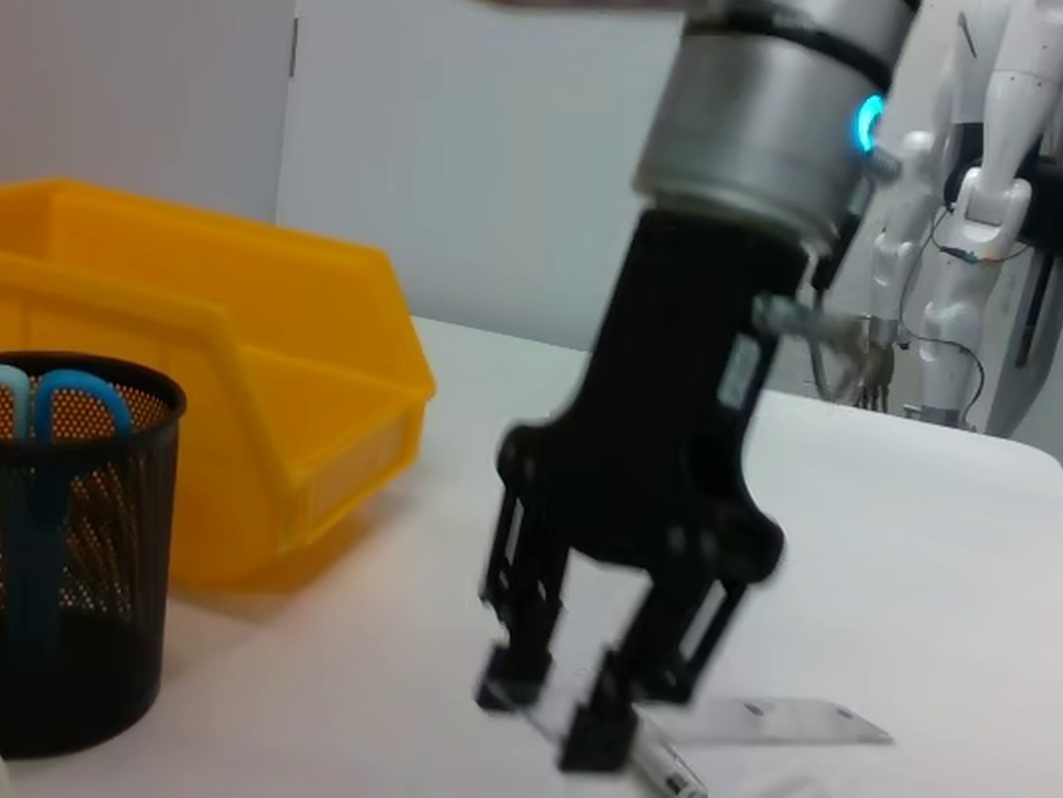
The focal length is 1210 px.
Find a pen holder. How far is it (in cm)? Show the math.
Location: (44, 622)
Endpoints: (50, 352), (50, 755)
Apparent size = 755 − 352 = 403 px
Actual size ≈ 13.0 cm
Depth = focal length × actual size / apparent size = 1210 × 13.0 / 403 = 39.0 cm
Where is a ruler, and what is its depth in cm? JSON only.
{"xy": [788, 721], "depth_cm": 45.6}
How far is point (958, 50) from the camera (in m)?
2.13
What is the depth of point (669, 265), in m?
0.30
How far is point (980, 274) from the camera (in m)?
1.92
